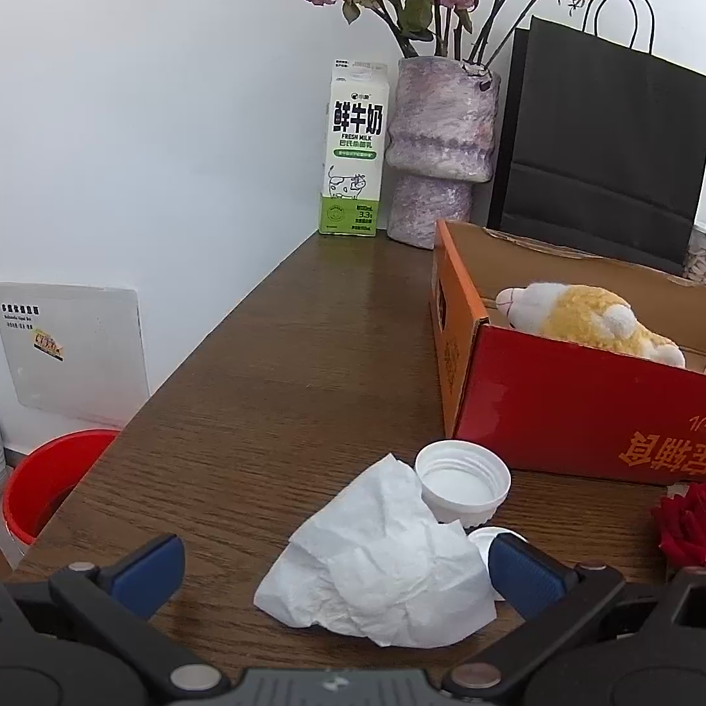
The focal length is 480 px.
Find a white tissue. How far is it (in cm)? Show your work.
Pixel: (371, 567)
Endpoints: (329, 630), (455, 522)
Size in the image = √((455 − 329)² + (630 − 522)²) = 166 px
Real size ≈ 5.2 cm
Depth = focal length × real size / size in the image = 480 × 5.2 / 166 = 15.0 cm
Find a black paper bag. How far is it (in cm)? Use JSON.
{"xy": [603, 150], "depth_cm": 44.7}
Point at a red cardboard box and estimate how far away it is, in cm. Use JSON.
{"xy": [553, 405], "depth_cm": 19.7}
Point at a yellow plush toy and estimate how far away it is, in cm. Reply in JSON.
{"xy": [585, 315], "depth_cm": 24.3}
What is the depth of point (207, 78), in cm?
57.7
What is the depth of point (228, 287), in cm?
77.3
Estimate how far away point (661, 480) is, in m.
0.214
